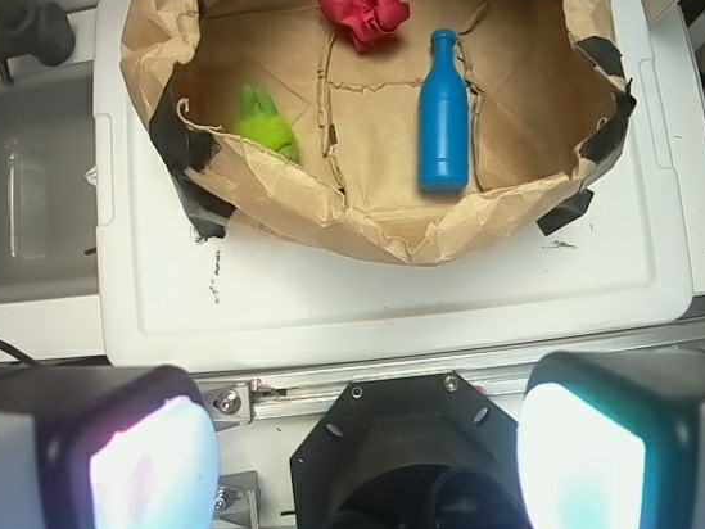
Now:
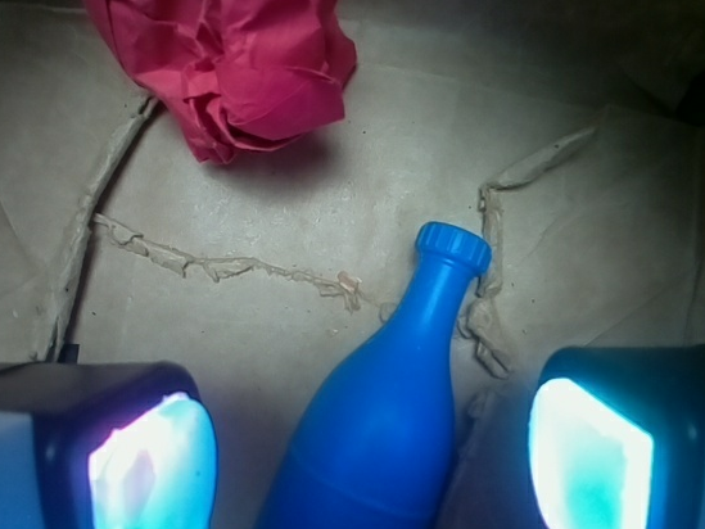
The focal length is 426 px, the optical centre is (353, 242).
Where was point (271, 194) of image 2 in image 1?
[383, 57]
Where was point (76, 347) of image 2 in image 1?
[333, 125]
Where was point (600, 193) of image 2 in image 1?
[497, 26]
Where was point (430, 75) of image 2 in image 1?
[426, 2]
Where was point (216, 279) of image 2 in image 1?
[374, 91]
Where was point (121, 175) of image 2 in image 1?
[328, 65]
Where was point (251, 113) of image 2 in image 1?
[387, 19]
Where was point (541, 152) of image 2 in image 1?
[472, 16]
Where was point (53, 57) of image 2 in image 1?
[284, 30]
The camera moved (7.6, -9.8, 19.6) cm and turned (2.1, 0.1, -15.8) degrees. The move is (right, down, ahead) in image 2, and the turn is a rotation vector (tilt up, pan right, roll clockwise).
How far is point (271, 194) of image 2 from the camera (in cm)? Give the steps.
Match in image 1: (383, 57)
Lens distortion: small
Corrected for the turn = (383, 57) rotated by (-2.1, -0.1, 15.8) degrees = (428, 90)
Parallax in x = 428 - 271 = 157 px
Pixels from centre = 428 - 353 = 75 px
Depth = (focal length × move right - pixels from centre × move ahead) / parallax = (426 × 7.6 - 75 × 19.6) / 157 = (3237.6 - 1470) / 157 = 1767.6 / 157 = 11.3 cm
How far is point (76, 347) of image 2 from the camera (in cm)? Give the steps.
Match in image 1: (333, 125)
Lens distortion: too large to triangulate
Depth ≈ 10.3 cm
